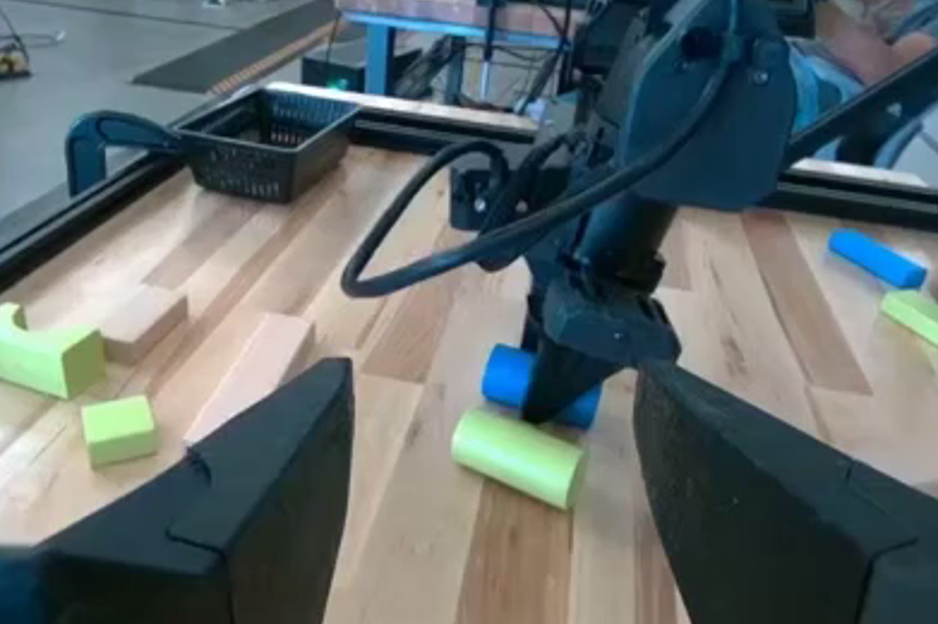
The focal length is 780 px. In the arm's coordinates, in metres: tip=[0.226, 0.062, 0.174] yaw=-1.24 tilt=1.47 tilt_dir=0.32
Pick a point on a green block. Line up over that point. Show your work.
Green block: at (44, 361)
Where the gripper would land: below the image
Offset right in the image ~ -0.200 m
Offset up in the image ~ 0.245 m
Image right, in the arm's axes = (cos(yaw), sin(yaw)) = (cos(-1.24), sin(-1.24)) = (0.325, -0.946)
Image up, in the arm's axes = (-sin(yaw), cos(yaw)) = (0.946, 0.325)
Move = offset right * image right + offset up * image up = -0.200 * (0.325, -0.946) + 0.245 * (0.946, 0.325) = (0.167, 0.269) m
Target = tip + move = (0.226, 0.062) + (0.167, 0.269) = (0.393, 0.331) m
Distance to move = sqrt(0.167**2 + 0.269**2) = 0.317 m
Already lined up (within 0.02 m)? 0.317 >= 0.02, so no
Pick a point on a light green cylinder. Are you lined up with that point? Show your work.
Light green cylinder: at (504, 447)
Where the gripper would land: below the image
Offset right in the image ~ 0.035 m
Offset up in the image ~ 0.206 m
Image right, in the arm's axes = (cos(yaw), sin(yaw)) = (cos(-1.24), sin(-1.24)) = (0.325, -0.946)
Image up, in the arm's axes = (-sin(yaw), cos(yaw)) = (0.946, 0.325)
Move = offset right * image right + offset up * image up = 0.035 * (0.325, -0.946) + 0.206 * (0.946, 0.325) = (0.206, 0.034) m
Target = tip + move = (0.226, 0.062) + (0.206, 0.034) = (0.432, 0.096) m
Distance to move = sqrt(0.206**2 + 0.034**2) = 0.209 m
Lined up (within 0.02 m)? 0.209 >= 0.02, so no
